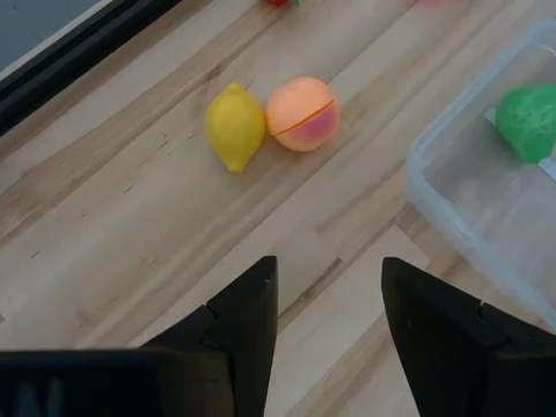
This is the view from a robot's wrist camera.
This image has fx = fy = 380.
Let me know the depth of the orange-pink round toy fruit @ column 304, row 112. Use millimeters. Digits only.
256
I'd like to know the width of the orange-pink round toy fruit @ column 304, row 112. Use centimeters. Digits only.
5.2
